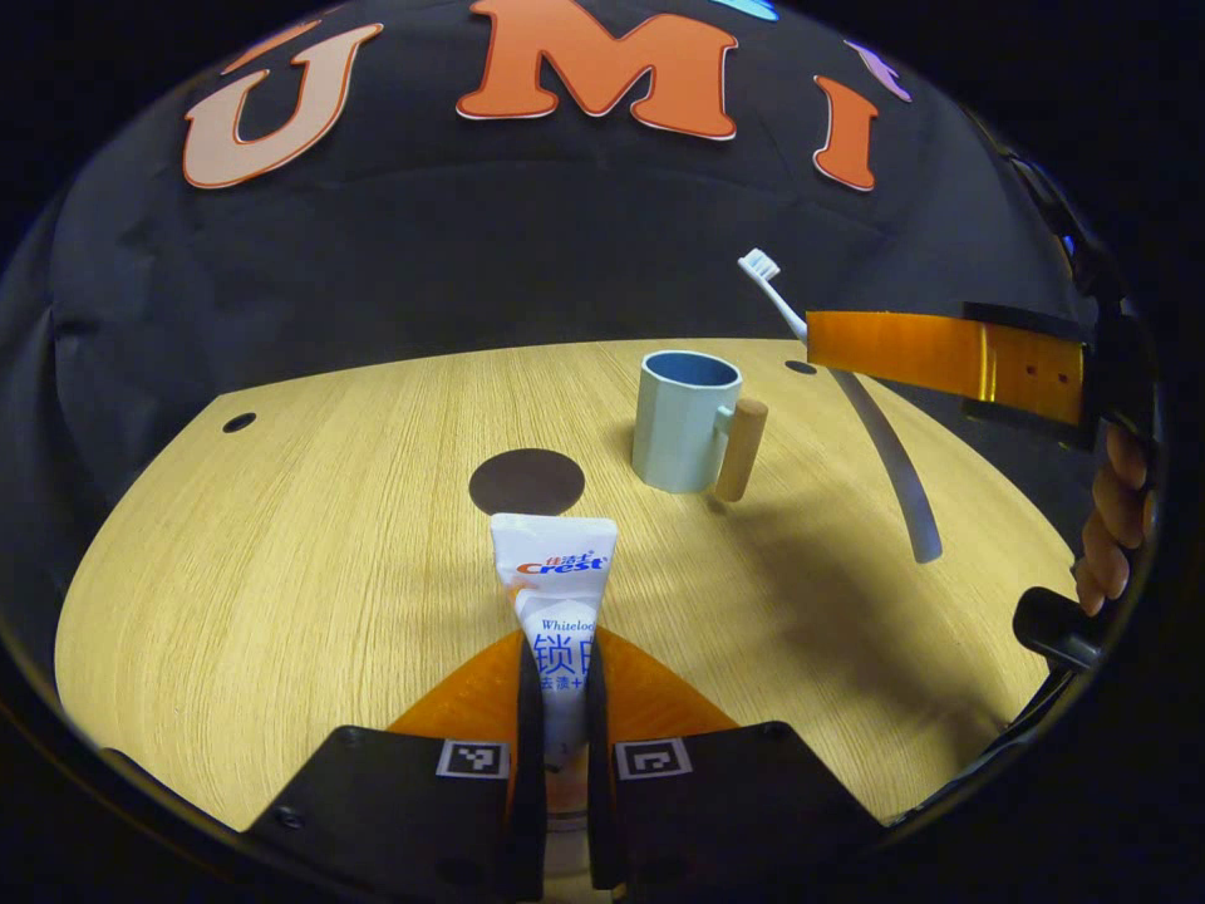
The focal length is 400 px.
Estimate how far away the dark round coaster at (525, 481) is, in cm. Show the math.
Actual span ≈ 9.4 cm
Edge pixels: (470, 480), (584, 482)
Span in the image = sqrt((584 - 470)^2 + (482 - 480)^2) = 114 px
Distance = focal length * actual span / span in the image = 400 * 9.4 / 114 = 33.0 cm
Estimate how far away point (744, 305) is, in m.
0.567
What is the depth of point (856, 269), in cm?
49.3
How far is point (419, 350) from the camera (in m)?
0.552
